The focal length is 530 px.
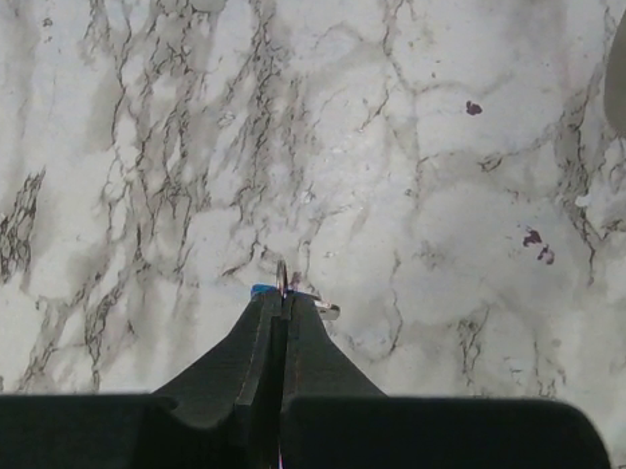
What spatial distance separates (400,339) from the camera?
0.271 m

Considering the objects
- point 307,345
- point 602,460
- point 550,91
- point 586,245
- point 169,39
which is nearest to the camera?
point 602,460

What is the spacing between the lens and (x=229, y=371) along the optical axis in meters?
0.089

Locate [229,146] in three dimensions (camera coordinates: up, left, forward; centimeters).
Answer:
(5.1, 4.8, 30.6)

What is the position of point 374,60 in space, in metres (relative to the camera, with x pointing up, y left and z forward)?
(0.101, -0.036, 0.308)

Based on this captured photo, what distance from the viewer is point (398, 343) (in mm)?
271

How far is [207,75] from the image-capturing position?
31.9 cm

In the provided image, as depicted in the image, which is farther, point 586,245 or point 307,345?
point 586,245

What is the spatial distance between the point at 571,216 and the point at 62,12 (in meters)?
0.336

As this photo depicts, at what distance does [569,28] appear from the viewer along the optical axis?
29.9 centimetres

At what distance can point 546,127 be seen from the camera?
28.8cm

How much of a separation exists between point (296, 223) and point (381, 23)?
0.430 ft

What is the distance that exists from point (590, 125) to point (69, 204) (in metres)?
0.300

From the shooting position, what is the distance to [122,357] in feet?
0.935

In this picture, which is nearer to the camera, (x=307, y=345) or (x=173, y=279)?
(x=307, y=345)

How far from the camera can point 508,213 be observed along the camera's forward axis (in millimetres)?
279

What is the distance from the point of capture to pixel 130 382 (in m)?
0.282

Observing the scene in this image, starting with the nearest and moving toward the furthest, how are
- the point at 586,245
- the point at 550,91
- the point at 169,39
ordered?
the point at 586,245
the point at 550,91
the point at 169,39

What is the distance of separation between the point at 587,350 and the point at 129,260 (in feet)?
0.813

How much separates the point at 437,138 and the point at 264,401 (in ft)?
0.792

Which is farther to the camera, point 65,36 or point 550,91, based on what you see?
point 65,36

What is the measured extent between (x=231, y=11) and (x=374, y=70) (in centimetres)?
9.9

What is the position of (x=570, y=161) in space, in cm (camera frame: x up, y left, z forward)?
(3.9, -13.8, 28.2)
